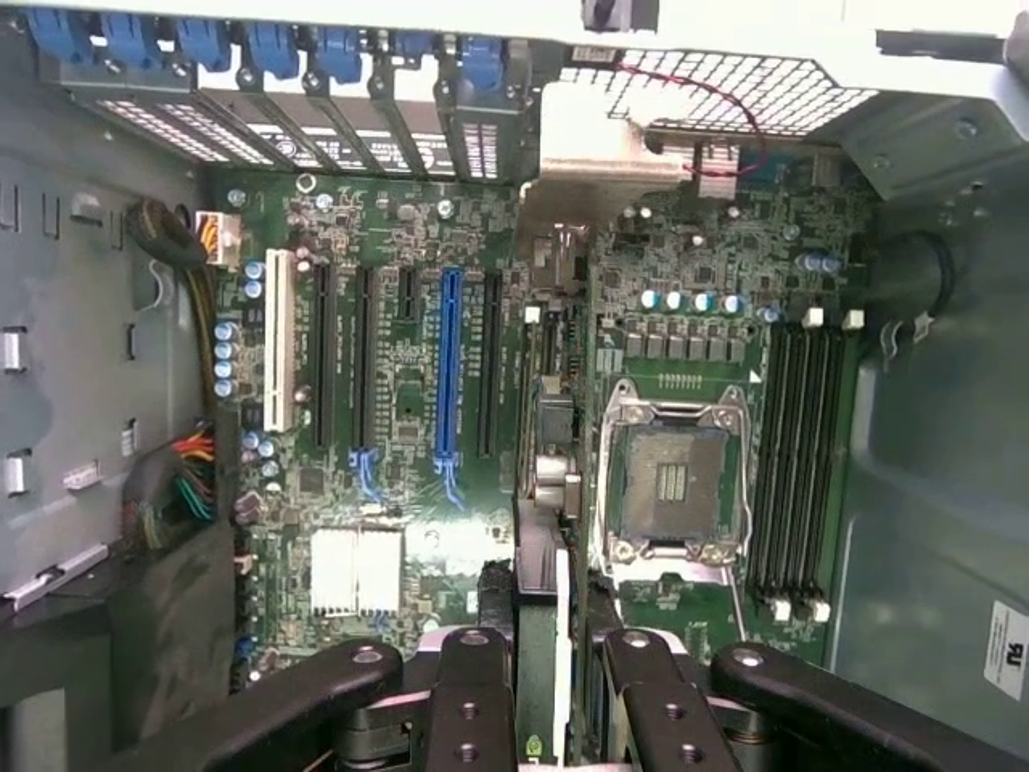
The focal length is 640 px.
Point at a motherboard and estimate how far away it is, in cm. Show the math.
Position in the image: (405, 365)
Opposite edges: (241, 425), (848, 408)
Size in pixels = sqrt((848 - 241)**2 + (425 - 408)**2) = 607 px
Physical size ~ 30.6 cm
Distance = focal length * physical size / size in pixels = 640 * 30.6 / 607 = 32.3 cm
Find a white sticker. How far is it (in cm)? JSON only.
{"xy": [999, 668], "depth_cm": 22.4}
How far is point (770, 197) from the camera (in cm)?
30.9
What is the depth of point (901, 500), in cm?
28.4
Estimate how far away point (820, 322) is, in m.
0.30
